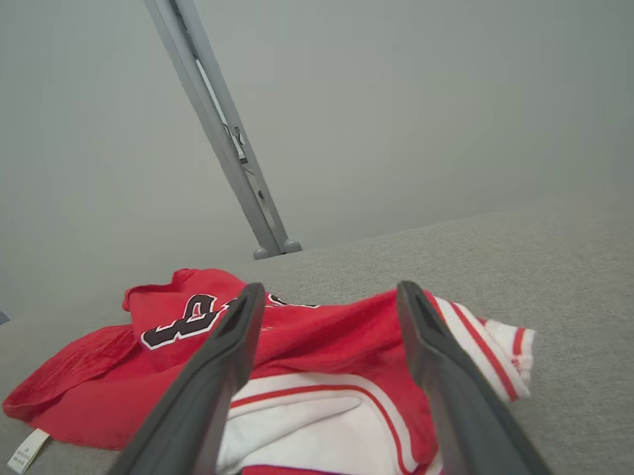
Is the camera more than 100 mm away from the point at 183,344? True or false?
True.
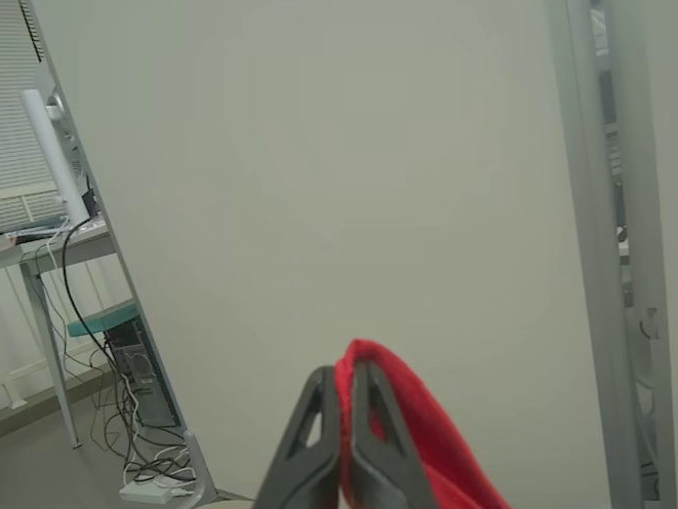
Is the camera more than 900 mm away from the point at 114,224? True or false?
True.
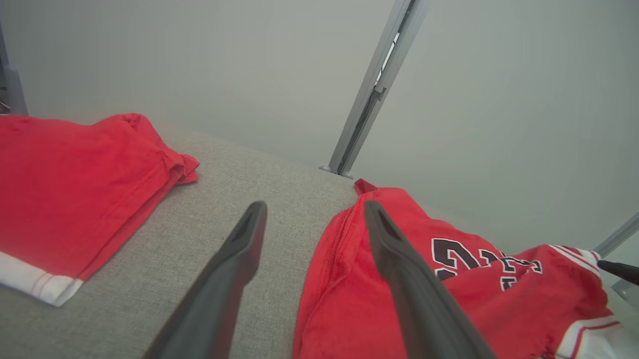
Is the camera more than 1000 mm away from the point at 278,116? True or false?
False.
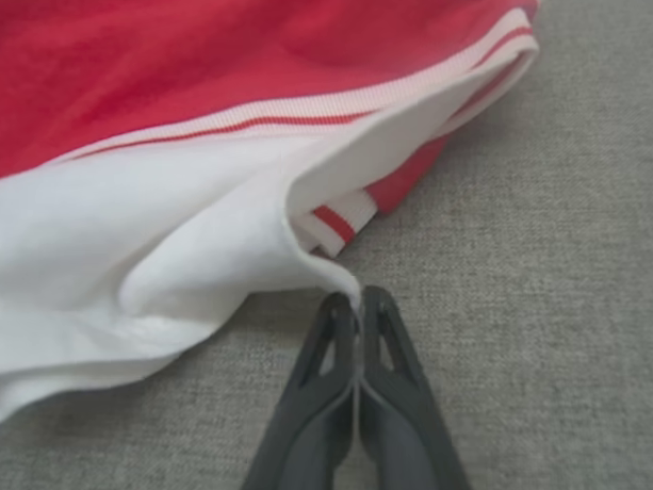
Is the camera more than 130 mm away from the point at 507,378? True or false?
False.
